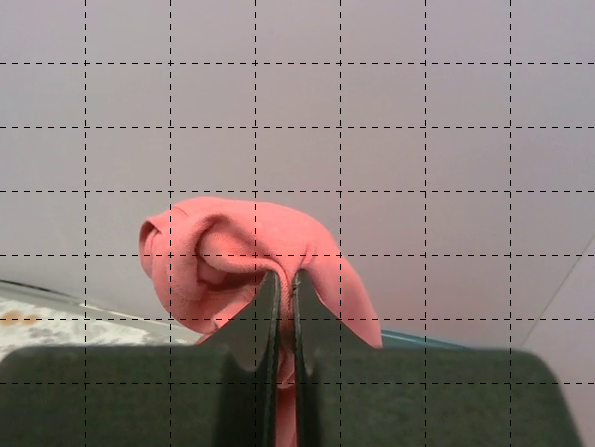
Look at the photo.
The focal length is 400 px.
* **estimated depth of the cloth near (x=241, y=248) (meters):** 0.14
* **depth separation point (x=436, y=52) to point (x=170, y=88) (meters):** 0.09
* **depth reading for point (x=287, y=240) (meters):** 0.14
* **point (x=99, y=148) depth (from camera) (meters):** 0.58
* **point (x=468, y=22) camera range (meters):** 0.40
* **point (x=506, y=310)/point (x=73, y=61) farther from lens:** point (x=506, y=310)
